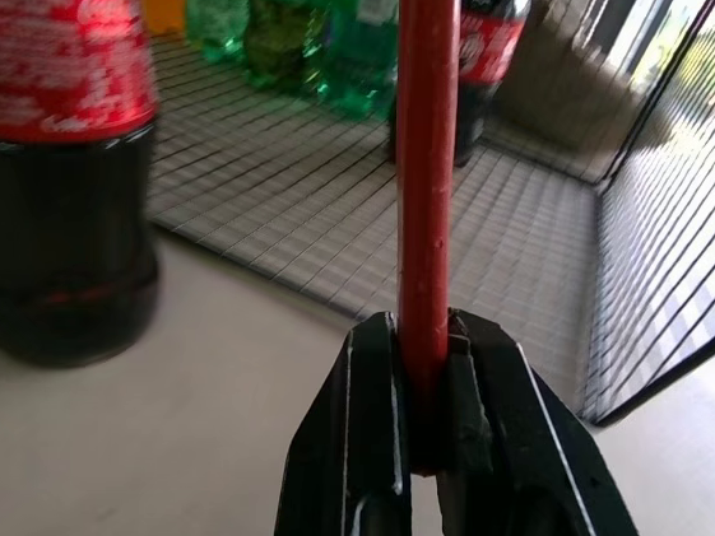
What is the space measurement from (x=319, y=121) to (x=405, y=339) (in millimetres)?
351

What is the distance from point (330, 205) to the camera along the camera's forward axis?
0.301 metres

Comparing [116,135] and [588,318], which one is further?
[588,318]

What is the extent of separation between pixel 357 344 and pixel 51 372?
6.45 inches

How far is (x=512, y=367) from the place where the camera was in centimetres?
7.0

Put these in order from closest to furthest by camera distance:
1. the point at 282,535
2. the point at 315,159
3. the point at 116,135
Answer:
the point at 282,535 → the point at 116,135 → the point at 315,159

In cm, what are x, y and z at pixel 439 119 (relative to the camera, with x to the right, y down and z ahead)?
(1.1, -2.0, 6.7)

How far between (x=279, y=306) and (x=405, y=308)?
0.164 m

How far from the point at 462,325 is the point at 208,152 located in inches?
11.15

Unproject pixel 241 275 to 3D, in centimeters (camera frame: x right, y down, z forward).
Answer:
(-5.5, 0.4, 24.1)

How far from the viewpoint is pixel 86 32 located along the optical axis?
0.140 m

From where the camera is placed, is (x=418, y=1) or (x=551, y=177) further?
(x=551, y=177)

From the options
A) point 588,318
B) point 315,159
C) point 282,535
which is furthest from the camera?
point 315,159

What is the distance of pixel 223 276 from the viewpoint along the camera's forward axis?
23.8cm

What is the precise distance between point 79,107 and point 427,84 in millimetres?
124

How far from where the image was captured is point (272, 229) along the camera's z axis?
0.270 m

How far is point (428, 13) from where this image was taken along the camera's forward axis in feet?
0.210

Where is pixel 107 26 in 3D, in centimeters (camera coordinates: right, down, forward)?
(-7.1, -6.9, 14.4)

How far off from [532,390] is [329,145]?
323 mm

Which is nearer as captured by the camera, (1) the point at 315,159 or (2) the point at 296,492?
(2) the point at 296,492

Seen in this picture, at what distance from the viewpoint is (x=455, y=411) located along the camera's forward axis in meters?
0.064

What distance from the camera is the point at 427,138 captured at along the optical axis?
6.7 centimetres

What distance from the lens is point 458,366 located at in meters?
0.071
